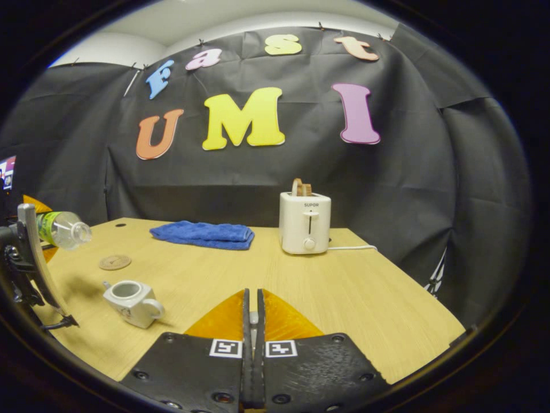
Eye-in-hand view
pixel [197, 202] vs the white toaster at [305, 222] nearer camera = white toaster at [305, 222]
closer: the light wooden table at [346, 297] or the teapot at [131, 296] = teapot
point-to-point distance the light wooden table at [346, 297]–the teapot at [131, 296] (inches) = 13
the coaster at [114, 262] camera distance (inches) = 12
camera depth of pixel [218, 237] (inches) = 21
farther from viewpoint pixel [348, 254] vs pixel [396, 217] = pixel [396, 217]
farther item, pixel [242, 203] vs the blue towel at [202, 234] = pixel [242, 203]
